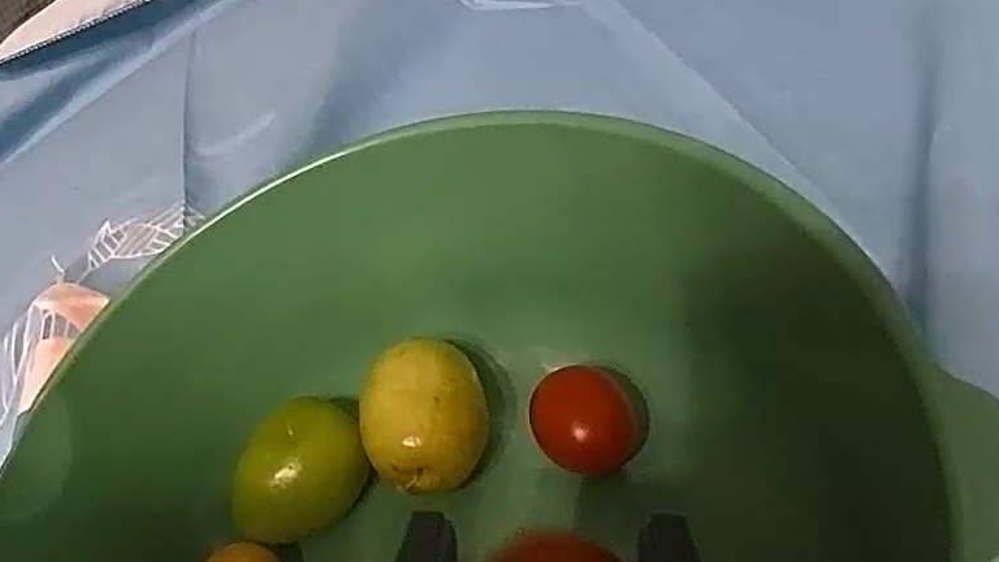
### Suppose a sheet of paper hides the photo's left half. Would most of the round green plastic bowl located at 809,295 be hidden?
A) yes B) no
B

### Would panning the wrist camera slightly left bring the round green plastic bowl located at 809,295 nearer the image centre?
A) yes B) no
B

